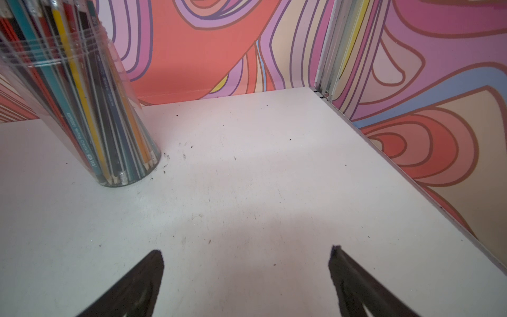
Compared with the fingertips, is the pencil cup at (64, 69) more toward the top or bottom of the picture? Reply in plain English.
The pencil cup at (64, 69) is closer to the top edge than the fingertips.
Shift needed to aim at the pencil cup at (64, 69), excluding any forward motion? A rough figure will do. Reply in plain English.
For a straight-on approach to the pencil cup at (64, 69), shift the end effector 14 cm to the left and 8 cm up.
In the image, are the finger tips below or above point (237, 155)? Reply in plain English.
The finger tips appear below point (237, 155) in the image.
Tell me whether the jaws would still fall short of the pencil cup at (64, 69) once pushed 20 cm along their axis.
Nope
